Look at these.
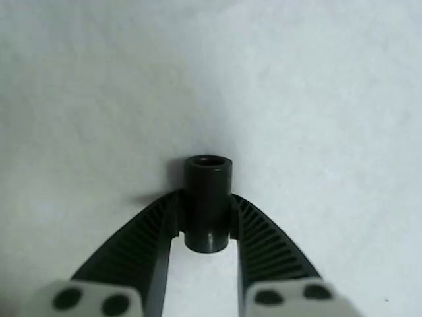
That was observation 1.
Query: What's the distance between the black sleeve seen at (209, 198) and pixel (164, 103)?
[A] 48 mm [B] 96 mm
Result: [A] 48 mm
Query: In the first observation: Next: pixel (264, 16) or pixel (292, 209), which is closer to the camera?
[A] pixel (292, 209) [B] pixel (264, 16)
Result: [B] pixel (264, 16)
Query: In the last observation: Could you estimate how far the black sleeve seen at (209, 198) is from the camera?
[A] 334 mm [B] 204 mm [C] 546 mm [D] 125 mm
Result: [D] 125 mm
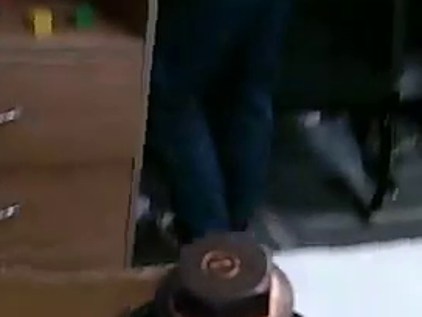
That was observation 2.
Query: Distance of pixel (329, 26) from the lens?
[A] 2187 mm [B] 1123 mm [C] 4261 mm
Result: [A] 2187 mm
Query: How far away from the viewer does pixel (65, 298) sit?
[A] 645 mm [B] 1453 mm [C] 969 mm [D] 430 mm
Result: [D] 430 mm
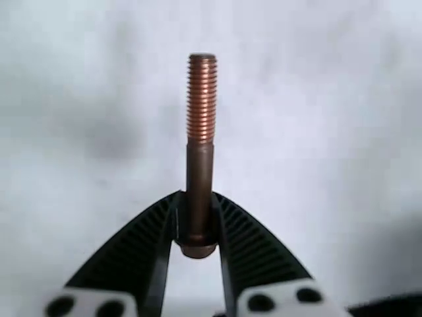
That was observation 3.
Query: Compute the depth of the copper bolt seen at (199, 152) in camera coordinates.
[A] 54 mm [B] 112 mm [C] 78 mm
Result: [B] 112 mm
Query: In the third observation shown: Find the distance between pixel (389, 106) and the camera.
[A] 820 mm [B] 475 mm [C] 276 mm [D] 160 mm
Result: [D] 160 mm
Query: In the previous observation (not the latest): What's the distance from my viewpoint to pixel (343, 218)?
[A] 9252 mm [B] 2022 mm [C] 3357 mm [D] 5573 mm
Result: [B] 2022 mm
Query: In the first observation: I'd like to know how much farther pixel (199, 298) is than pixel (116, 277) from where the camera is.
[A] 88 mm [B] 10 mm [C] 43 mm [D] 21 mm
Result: [A] 88 mm
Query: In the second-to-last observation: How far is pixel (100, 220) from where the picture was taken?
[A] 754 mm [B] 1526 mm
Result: [B] 1526 mm
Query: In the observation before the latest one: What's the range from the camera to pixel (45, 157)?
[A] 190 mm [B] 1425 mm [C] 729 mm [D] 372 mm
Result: [B] 1425 mm
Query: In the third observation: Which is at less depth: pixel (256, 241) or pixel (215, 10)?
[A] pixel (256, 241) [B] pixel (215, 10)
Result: [A] pixel (256, 241)
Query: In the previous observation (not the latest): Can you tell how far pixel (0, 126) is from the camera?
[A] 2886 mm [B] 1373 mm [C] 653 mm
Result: [B] 1373 mm
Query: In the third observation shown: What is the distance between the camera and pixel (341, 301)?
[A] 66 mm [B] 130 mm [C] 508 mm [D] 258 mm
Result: [D] 258 mm
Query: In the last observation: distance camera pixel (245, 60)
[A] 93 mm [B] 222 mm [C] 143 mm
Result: [C] 143 mm
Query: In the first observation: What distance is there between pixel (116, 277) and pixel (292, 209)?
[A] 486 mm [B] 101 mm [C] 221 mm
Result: [B] 101 mm
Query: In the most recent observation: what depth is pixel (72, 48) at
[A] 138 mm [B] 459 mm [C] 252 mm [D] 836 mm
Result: [A] 138 mm
